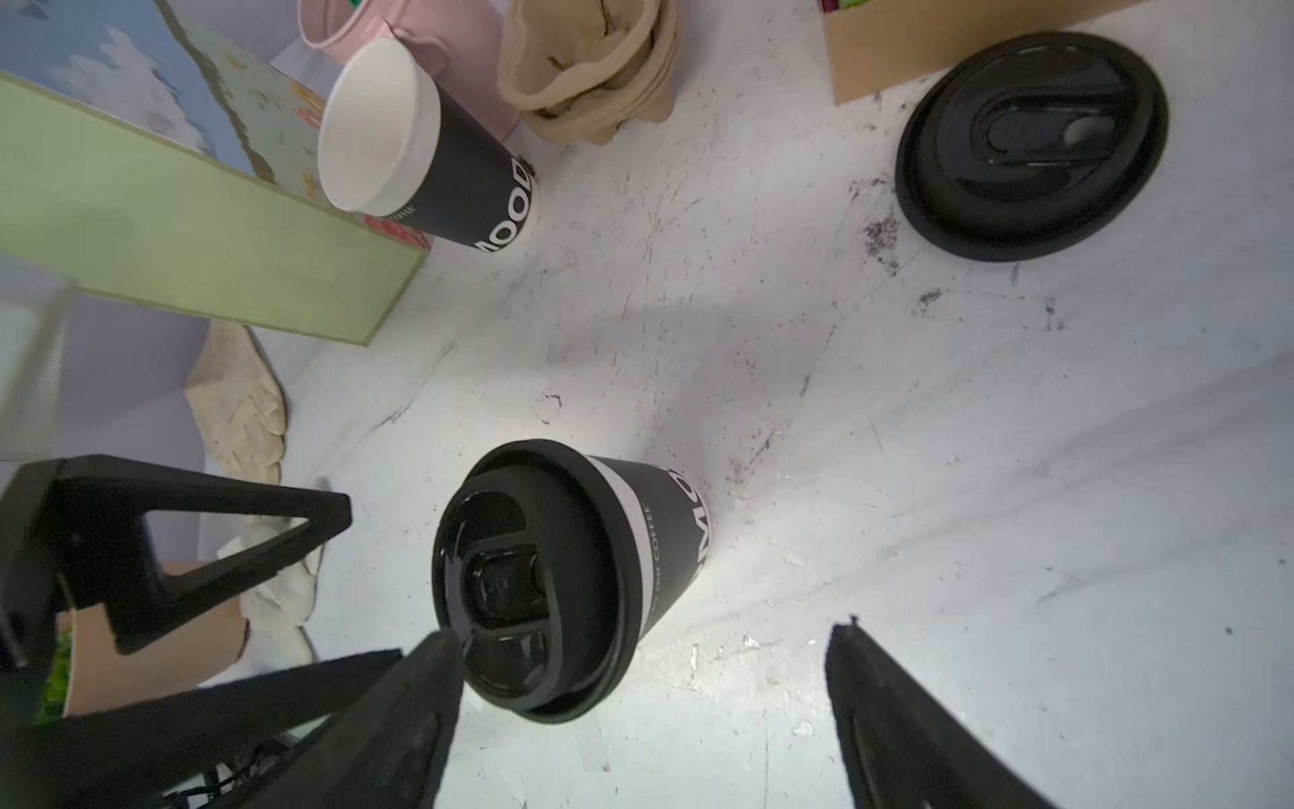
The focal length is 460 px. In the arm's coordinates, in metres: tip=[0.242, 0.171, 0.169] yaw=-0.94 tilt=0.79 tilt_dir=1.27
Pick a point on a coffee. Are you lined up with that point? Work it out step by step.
Coffee: pixel (560, 560)
Going straight down, the gripper lands at: (794, 537)
Gap right in the picture ≈ -0.039 m
Gap up in the picture ≈ 0.009 m, after correcting for the viewing angle (in raw pixels, the point is below the landing spot)
Picture right, in the arm's axes = (cos(yaw), sin(yaw)) = (cos(-0.94), sin(-0.94)) = (0.590, -0.808)
Picture up, in the arm's axes = (-sin(yaw), cos(yaw)) = (0.808, 0.590)
Move = gap right * picture right + gap up * picture up = -0.039 * (0.590, -0.808) + 0.009 * (0.808, 0.590) = (-0.016, 0.037) m
New position = tip + move = (0.242, 0.171) + (-0.016, 0.037) = (0.226, 0.208) m
Length of the move = sqrt((-0.016)^2 + 0.037^2) = 0.040 m
Lined up (within 0.02 m)? 0.040 >= 0.02, so no
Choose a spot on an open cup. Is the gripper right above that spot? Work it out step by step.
Open cup: pixel (420, 160)
Going straight down, the gripper lands at: (794, 537)
Gap right in the picture ≈ -0.156 m
Gap up in the picture ≈ 0.181 m
Picture right, in the arm's axes = (cos(yaw), sin(yaw)) = (cos(-0.94), sin(-0.94)) = (0.590, -0.808)
Picture up, in the arm's axes = (-sin(yaw), cos(yaw)) = (0.808, 0.590)
Move = gap right * picture right + gap up * picture up = -0.156 * (0.590, -0.808) + 0.181 * (0.808, 0.590) = (0.054, 0.233) m
New position = tip + move = (0.242, 0.171) + (0.054, 0.233) = (0.296, 0.404) m
Length of the move = sqrt(0.054^2 + 0.233^2) = 0.239 m
Lined up (within 0.02 m)? 0.239 >= 0.02, so no
